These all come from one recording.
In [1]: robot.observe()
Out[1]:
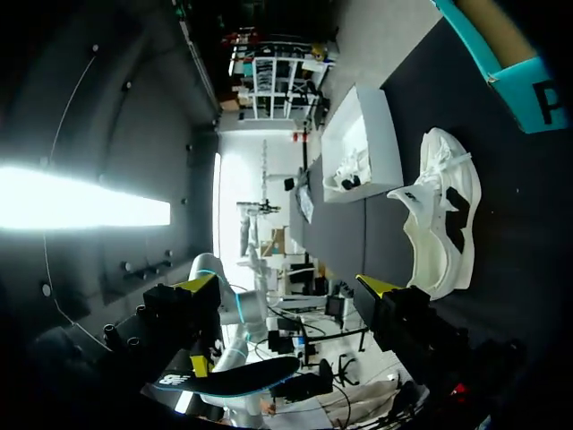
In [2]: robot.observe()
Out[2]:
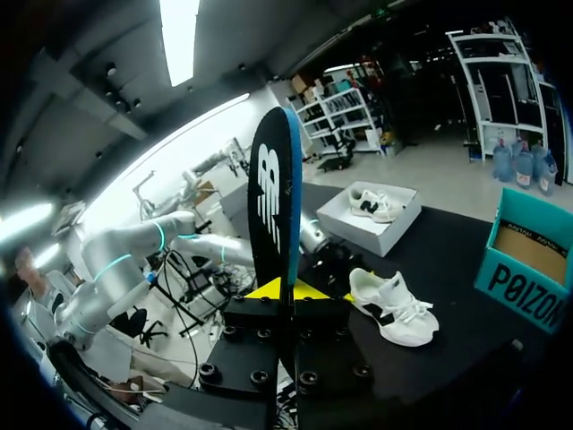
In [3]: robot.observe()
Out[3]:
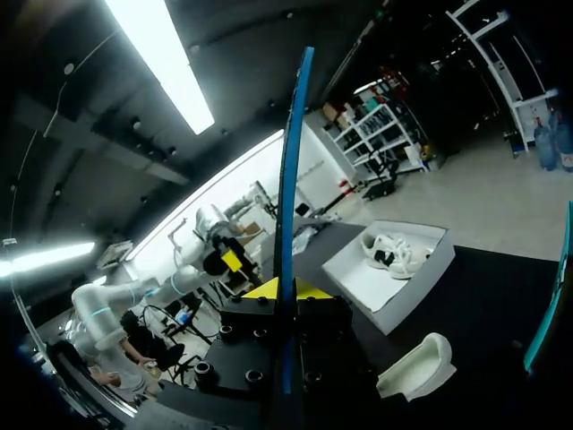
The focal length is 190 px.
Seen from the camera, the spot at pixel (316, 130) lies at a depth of 16 ft.
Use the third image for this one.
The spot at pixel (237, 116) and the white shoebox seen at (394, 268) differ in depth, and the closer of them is the white shoebox seen at (394, 268).
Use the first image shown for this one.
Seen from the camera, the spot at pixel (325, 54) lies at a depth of 8 ft.
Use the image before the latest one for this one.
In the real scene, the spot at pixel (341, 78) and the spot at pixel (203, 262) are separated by 16 ft, point to point.
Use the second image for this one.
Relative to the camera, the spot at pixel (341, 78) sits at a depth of 12 ft.
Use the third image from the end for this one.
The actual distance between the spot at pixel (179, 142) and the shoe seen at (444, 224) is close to 16 ft.
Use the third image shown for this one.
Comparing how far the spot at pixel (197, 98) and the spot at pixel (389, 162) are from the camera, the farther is the spot at pixel (389, 162).
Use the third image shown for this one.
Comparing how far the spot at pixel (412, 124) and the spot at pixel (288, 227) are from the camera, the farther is the spot at pixel (412, 124).
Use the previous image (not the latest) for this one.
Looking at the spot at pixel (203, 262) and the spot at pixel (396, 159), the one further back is the spot at pixel (396, 159).
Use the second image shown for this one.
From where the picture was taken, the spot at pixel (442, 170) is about 6 ft away.
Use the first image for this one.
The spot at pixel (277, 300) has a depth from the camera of 7 ft.
